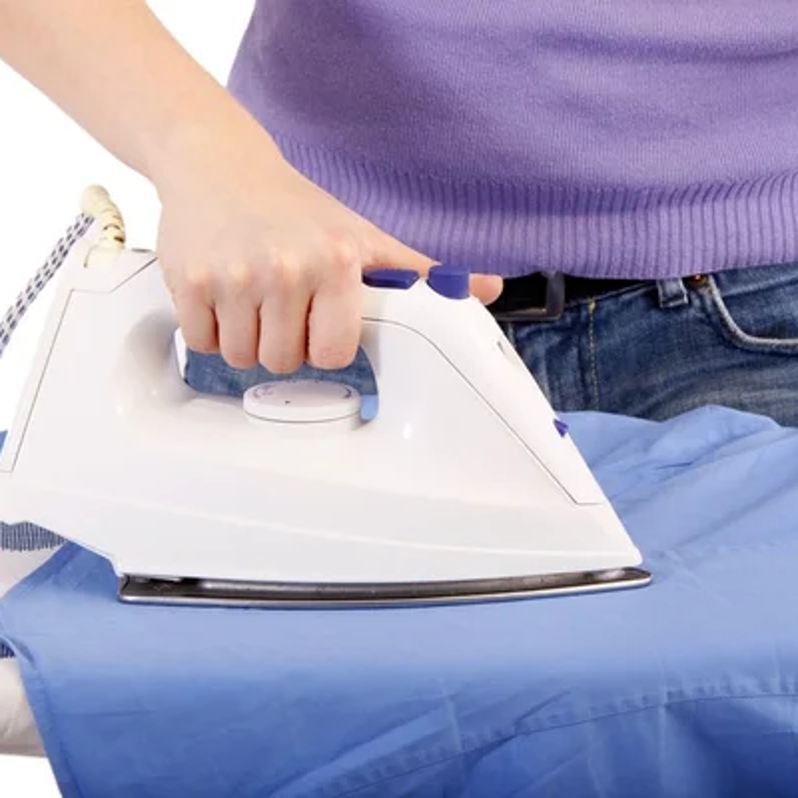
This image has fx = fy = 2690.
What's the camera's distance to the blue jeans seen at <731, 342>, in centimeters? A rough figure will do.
Close to 131 centimeters.
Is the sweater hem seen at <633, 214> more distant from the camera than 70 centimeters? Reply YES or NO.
YES.
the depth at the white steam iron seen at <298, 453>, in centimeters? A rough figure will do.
Approximately 112 centimeters.
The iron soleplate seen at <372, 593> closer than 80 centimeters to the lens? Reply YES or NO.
NO.
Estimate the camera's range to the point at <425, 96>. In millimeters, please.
It's roughly 1279 millimeters from the lens.
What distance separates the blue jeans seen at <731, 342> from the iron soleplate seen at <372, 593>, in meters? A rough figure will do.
About 0.29 meters, straight-line.
